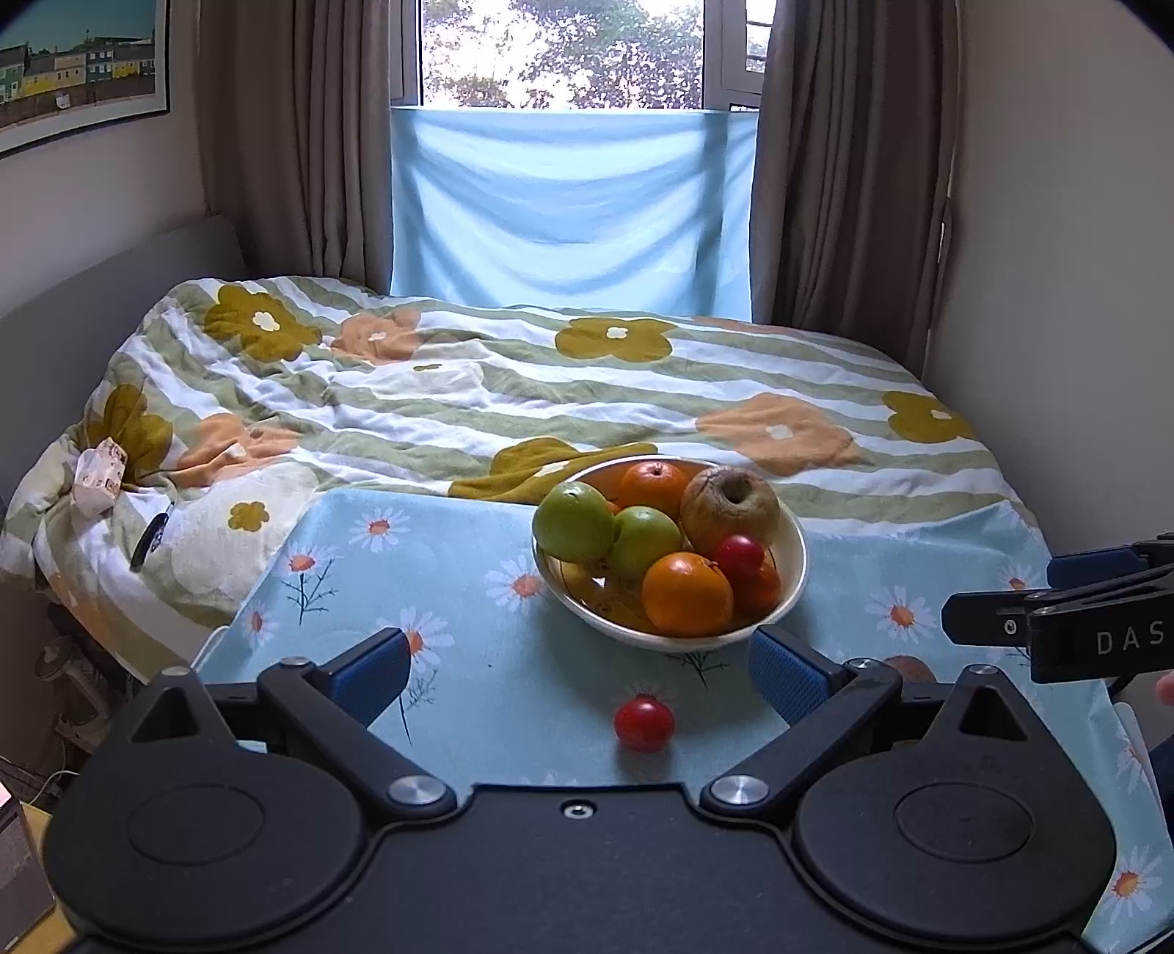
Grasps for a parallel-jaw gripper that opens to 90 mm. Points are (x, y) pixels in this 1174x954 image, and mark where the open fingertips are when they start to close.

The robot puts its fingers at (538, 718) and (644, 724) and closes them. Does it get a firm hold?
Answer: No

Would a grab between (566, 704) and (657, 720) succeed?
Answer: No

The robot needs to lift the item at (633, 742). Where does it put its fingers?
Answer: [[597, 723], [689, 740]]

